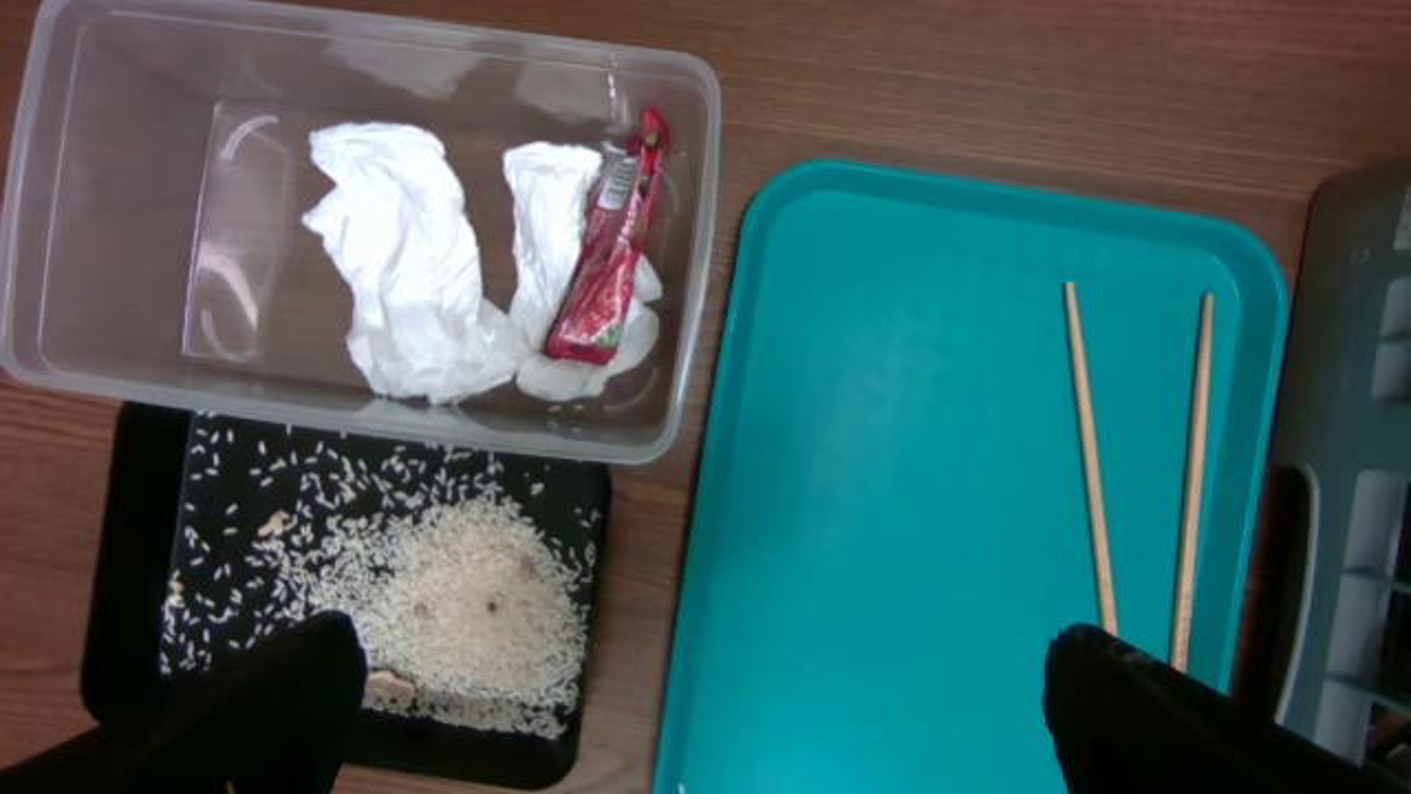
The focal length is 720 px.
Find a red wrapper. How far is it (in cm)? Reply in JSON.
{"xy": [600, 254], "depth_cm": 36.8}
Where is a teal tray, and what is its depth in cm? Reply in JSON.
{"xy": [882, 554], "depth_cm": 40.3}
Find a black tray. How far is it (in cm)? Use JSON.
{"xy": [133, 574], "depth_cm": 39.2}
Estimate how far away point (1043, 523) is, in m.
0.401
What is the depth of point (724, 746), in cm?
40.3
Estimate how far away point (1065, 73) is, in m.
0.408
